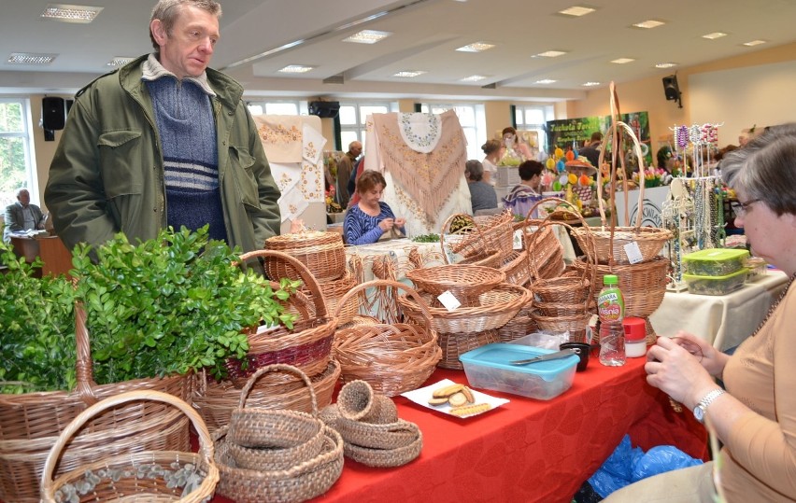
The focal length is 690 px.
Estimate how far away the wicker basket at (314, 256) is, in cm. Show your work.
Edge pixels: (264, 259), (346, 259)
Physical span ≈ 29.5 cm
Apparent span = 346 - 264 = 82 px
Depth = focal length * physical span / apparent span = 690 * 29.5 / 82 = 248.2 cm
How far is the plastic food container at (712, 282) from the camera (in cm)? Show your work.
Edge pixels: (685, 282), (747, 277)
Physical span ≈ 28.2 cm
Apparent span = sqrt((747 - 685)^2 + (282 - 277)^2) = 62 px
Depth = focal length * physical span / apparent span = 690 * 28.2 / 62 = 313.8 cm
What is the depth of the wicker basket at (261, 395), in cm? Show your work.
Edge pixels: (192, 402), (336, 387)
Physical span ≈ 29.3 cm
Apparent span = sqrt((336 - 192)^2 + (402 - 387)^2) = 145 px
Depth = focal length * physical span / apparent span = 690 * 29.3 / 145 = 139.4 cm
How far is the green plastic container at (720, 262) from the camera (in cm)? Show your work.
Edge pixels: (682, 262), (747, 262)
Physical span ≈ 29.6 cm
Apparent span = 747 - 682 = 65 px
Depth = focal length * physical span / apparent span = 690 * 29.6 / 65 = 314.2 cm
